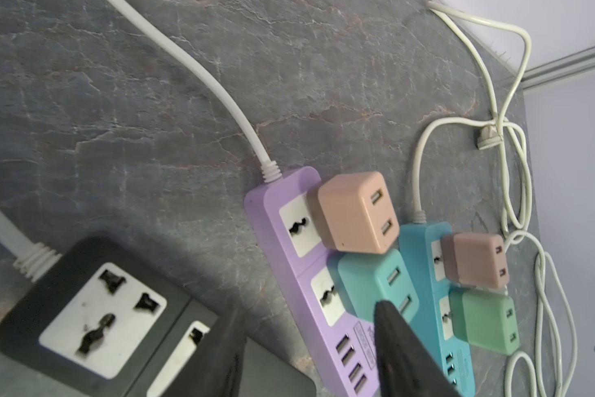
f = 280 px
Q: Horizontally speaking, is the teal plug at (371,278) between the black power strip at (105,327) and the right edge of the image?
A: yes
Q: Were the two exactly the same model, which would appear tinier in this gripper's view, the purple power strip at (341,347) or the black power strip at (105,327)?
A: the purple power strip
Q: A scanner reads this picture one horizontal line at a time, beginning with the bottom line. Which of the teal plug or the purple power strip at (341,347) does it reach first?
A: the purple power strip
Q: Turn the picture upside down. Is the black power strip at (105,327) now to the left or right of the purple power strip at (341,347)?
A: right
